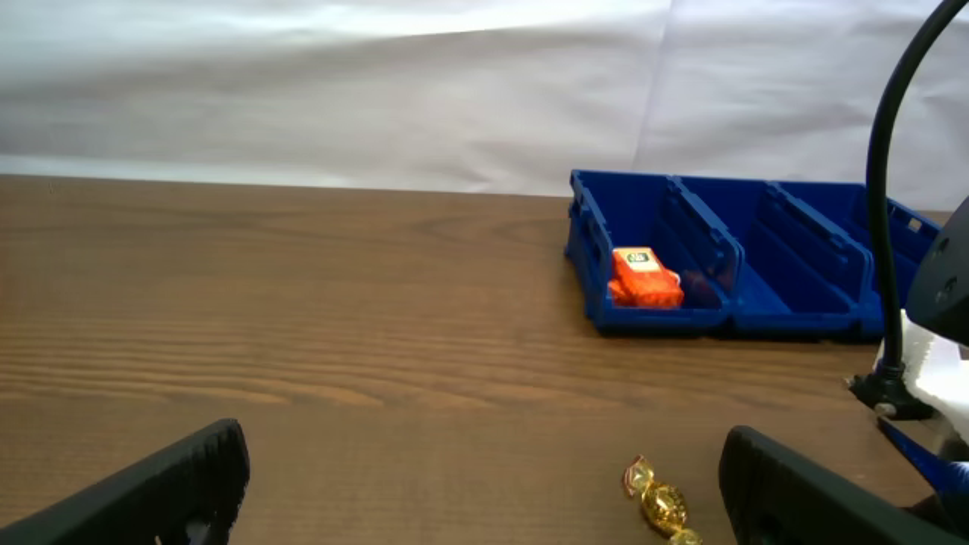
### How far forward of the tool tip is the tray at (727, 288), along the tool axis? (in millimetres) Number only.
256

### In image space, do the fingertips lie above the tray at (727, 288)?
No

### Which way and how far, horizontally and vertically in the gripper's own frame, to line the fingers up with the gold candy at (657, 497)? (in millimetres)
91 to the right, then 150 down

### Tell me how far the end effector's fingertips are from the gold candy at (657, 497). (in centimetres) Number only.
21.1

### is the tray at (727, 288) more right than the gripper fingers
Yes

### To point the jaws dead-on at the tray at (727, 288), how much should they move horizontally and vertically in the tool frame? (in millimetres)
169 to the right, then 95 down

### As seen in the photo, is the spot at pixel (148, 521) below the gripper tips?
Yes

